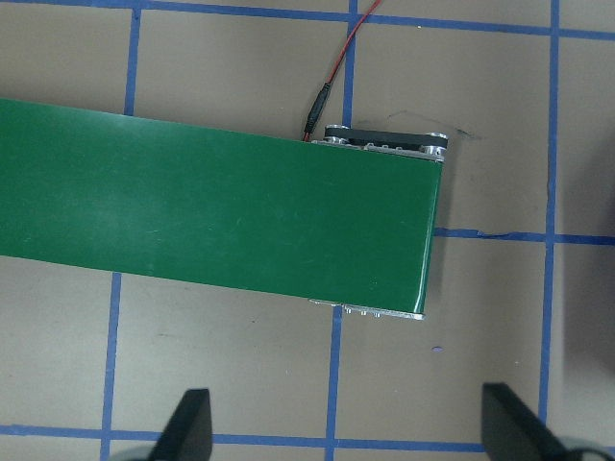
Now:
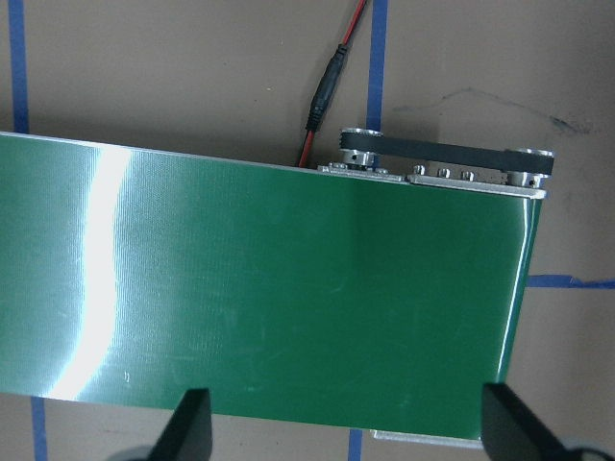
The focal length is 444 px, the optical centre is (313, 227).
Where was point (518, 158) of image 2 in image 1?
[427, 138]
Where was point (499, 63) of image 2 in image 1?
[422, 96]
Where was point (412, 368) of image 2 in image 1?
[368, 264]
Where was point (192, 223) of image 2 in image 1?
[238, 171]
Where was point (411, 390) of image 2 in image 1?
[368, 278]
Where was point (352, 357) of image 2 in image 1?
[331, 256]
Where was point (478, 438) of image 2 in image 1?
[416, 312]
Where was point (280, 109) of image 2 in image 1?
[289, 120]
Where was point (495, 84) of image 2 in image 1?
[420, 108]
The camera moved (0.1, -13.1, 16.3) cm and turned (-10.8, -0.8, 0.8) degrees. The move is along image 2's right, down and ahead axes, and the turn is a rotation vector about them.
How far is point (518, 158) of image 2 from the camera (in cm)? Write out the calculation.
In image 1: (427, 138)
Lens distortion: small
Without the rotation = (427, 138) rotated by (10.8, 0.8, -0.8) degrees = (439, 44)
Parallax in y = 44 − 158 = -114 px
Pixels from centre = 44 − 227 = -183 px
Depth = (focal length × move down − pixels from centre × move ahead) ÷ parallax = (444 × (-13.1) − (-183) × 16.3) ÷ (-114) = (-5816.4 − (-2982.9)) ÷ (-114) = -2833.5 ÷ (-114) = 24.9 cm
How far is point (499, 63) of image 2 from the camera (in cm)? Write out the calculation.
In image 1: (422, 96)
Lens distortion: small
Without the rotation = (422, 96) rotated by (10.8, 0.8, -0.8) degrees = (435, -4)
Parallax in y = -4 − 63 = -67 px
Pixels from centre = -4 − 227 = -231 px
Depth = (focal length × move down − pixels from centre × move ahead) ÷ parallax = (444 × (-13.1) − (-231) × 16.3) ÷ (-67) = (-5816.4 − (-3765.3)) ÷ (-67) = -2051.1 ÷ (-67) = 30.6 cm
